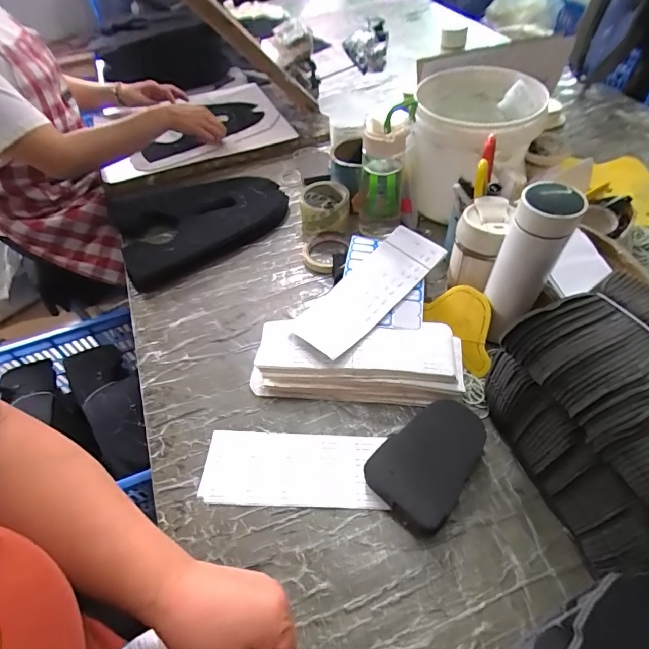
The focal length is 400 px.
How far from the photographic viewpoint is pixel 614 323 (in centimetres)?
37.4

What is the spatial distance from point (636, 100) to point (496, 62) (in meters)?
0.51

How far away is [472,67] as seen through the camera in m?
0.71

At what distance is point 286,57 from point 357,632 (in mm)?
1037

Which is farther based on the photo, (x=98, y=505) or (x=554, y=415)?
(x=554, y=415)

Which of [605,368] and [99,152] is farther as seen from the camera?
[99,152]

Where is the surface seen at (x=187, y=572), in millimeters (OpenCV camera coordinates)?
(-100, 182, 294)

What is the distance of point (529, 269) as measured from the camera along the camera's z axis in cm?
47.4

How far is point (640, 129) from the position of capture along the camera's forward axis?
88.2cm

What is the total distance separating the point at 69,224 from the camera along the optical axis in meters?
0.87

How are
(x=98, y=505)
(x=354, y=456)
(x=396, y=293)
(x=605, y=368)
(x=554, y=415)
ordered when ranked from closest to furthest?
1. (x=98, y=505)
2. (x=605, y=368)
3. (x=554, y=415)
4. (x=354, y=456)
5. (x=396, y=293)

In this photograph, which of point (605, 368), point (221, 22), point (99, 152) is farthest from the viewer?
point (99, 152)

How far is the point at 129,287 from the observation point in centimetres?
68.2

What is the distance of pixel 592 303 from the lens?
38.9 centimetres

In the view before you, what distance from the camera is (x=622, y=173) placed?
2.496 ft

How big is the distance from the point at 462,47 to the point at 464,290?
0.49 m

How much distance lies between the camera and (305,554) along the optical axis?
0.43 metres

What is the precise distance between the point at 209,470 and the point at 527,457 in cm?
37.5

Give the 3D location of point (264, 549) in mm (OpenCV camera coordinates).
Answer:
(-65, 245, 436)

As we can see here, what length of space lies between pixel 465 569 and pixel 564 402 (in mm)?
200

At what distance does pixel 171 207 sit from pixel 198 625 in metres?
0.71

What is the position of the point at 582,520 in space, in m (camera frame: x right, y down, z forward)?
(0.257, 0.195, 0.399)

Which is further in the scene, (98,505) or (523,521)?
(523,521)
